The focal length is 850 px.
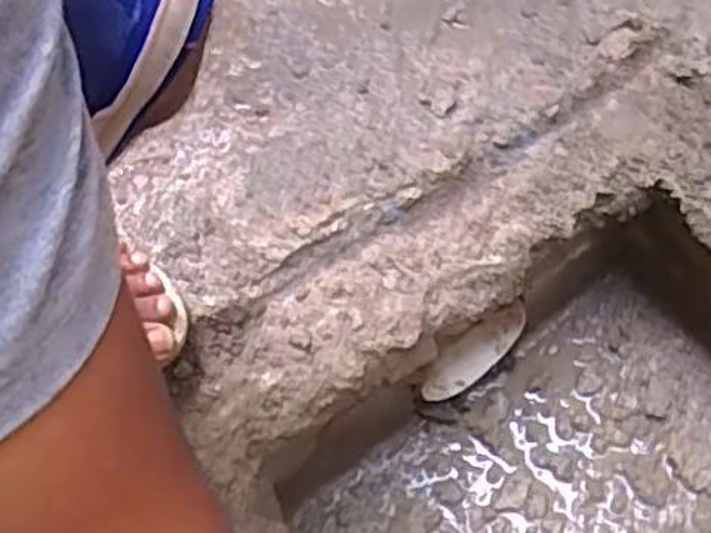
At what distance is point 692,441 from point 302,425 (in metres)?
0.361

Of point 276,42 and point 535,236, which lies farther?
point 276,42

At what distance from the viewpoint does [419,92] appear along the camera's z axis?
2.219 feet

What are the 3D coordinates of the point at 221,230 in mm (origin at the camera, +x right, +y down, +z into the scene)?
(-97, -29, 648)

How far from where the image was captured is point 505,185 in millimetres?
664

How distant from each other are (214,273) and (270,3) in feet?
0.858

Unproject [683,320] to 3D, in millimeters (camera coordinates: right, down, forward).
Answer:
(315, 51, 794)

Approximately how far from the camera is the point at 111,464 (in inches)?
9.86

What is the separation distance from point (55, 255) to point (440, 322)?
0.444 metres

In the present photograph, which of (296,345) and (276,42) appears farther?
(276,42)

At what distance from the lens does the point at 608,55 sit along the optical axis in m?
0.678

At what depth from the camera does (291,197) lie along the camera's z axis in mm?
647

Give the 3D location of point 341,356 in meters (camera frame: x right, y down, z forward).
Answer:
(-0.008, 0.062, 0.617)

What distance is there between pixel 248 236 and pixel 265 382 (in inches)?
4.21

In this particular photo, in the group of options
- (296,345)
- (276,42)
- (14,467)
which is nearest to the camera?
(14,467)

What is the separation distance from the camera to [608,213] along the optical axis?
0.669 m

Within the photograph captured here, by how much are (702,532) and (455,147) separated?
15.43 inches

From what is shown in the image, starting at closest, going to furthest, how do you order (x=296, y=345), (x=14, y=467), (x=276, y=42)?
(x=14, y=467) → (x=296, y=345) → (x=276, y=42)

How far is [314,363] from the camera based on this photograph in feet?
2.035

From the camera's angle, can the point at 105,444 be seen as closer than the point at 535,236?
Yes

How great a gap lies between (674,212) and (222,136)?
36.4 centimetres

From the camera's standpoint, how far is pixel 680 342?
789 millimetres

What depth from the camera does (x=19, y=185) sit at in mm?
213
